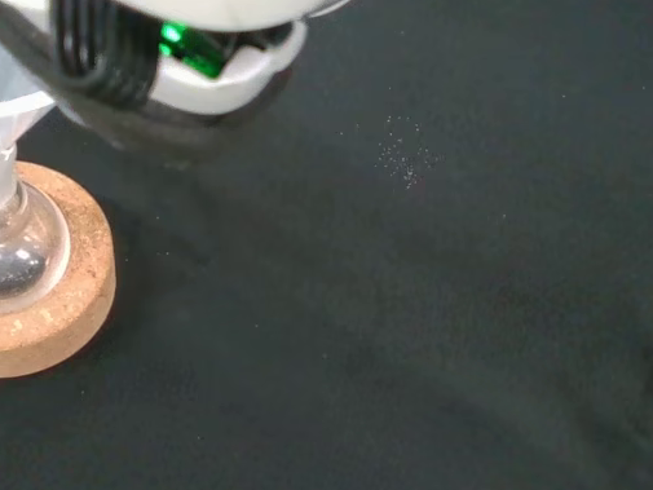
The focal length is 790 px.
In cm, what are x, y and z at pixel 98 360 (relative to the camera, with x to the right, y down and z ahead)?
(-8.8, 4.5, 30.6)

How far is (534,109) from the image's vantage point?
1.355 feet

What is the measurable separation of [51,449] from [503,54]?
29.7cm

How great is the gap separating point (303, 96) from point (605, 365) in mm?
188

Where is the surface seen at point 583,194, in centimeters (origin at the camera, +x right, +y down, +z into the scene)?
(12.7, -2.5, 39.3)

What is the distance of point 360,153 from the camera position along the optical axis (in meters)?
0.377

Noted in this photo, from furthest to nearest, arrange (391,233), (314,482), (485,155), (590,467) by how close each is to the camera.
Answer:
(485,155), (391,233), (590,467), (314,482)

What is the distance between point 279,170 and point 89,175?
83 millimetres

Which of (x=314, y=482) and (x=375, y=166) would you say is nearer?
(x=314, y=482)

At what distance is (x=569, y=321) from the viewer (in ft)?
1.170

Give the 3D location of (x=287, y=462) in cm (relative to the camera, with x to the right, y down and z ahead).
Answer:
(-1.5, 8.3, 30.2)

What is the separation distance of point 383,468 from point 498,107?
199 mm

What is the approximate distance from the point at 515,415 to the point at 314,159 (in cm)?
14.5

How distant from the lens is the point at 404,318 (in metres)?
0.341

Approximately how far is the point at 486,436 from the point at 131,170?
0.189 m

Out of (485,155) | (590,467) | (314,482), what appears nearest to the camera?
(314,482)

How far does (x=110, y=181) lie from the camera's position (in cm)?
34.3

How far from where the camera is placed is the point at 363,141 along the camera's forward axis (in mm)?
381

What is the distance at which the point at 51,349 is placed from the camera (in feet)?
0.943

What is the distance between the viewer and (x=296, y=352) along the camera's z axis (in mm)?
323

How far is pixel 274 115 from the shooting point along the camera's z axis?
0.378 metres

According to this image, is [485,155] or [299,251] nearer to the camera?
[299,251]

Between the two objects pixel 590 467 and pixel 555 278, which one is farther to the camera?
pixel 555 278
